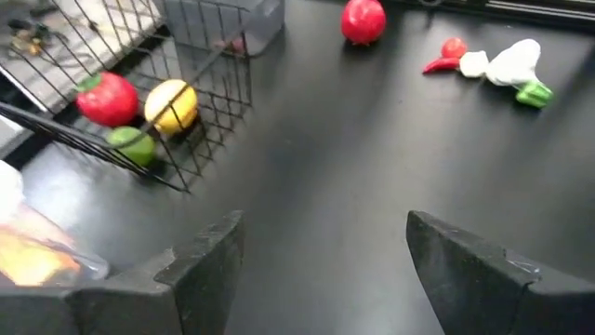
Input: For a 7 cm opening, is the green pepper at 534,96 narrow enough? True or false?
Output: True
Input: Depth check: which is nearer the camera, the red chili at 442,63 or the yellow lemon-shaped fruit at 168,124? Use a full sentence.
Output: Comparing the red chili at 442,63 with the yellow lemon-shaped fruit at 168,124, the nearer to the camera is the yellow lemon-shaped fruit.
